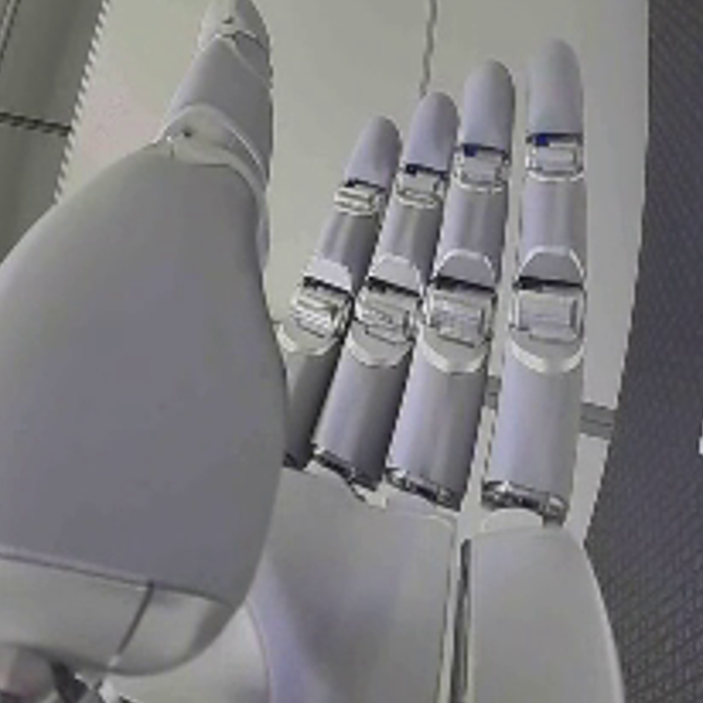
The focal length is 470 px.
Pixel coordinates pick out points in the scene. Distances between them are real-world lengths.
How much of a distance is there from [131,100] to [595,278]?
1.130 meters

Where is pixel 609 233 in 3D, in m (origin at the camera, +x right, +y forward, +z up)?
(0.540, 0.903, 0.159)

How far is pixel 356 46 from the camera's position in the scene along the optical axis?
914mm

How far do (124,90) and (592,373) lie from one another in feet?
3.996

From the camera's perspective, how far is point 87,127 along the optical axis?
1.018 meters

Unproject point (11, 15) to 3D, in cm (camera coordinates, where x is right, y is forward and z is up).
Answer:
(-130.7, 125.2, 102.3)

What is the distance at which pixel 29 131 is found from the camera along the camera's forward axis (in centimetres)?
130.6

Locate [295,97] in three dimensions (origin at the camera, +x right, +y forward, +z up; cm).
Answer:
(-11.2, 94.4, 44.2)

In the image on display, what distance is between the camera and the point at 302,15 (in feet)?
3.009

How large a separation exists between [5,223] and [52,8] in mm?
701

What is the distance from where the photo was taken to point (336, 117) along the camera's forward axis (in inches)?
36.96

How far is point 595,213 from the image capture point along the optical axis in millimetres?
896

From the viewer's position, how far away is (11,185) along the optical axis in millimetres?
1329

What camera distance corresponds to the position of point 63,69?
1.263 meters

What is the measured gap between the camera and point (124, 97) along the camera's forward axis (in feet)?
3.270
